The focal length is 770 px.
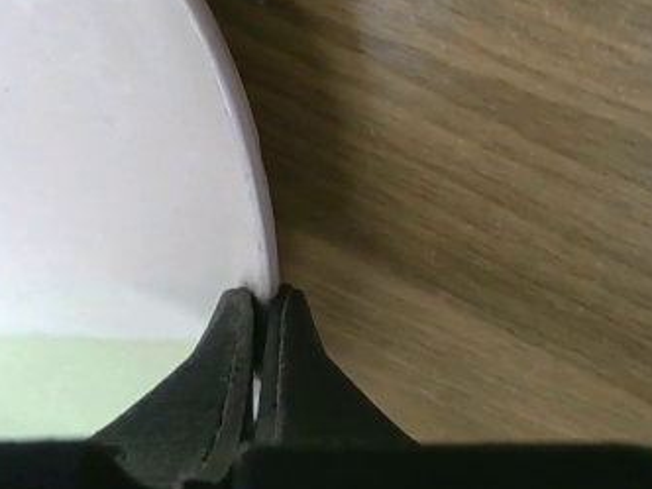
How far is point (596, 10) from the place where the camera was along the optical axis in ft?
0.430

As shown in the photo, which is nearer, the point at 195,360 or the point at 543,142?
the point at 195,360

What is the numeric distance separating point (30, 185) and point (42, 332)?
0.041 meters

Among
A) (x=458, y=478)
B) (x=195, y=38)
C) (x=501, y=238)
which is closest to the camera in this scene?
(x=458, y=478)

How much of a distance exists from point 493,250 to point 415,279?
1.9 cm

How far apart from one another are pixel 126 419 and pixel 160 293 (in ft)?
0.290

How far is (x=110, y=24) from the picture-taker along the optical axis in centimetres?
14.6

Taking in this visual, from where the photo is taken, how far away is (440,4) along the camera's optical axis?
138 millimetres

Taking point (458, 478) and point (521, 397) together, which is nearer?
point (458, 478)

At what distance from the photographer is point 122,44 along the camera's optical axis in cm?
14.7

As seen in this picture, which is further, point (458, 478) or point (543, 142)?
point (543, 142)

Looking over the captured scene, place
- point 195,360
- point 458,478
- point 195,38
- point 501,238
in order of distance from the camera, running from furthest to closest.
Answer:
point 501,238 → point 195,38 → point 195,360 → point 458,478

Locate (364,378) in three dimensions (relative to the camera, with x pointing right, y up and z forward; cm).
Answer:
(0.9, -3.2, 19.0)

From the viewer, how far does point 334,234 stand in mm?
171

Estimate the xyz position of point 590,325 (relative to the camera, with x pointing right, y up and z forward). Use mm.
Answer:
(55, -17, 163)

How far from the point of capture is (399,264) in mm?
170

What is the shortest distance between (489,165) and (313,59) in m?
0.041

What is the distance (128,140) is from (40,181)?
0.029m

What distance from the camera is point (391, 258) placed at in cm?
17.0

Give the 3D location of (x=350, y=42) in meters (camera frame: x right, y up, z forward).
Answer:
(0.005, 0.039, 0.147)

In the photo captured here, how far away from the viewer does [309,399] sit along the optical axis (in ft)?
0.301

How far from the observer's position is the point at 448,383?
0.183 meters
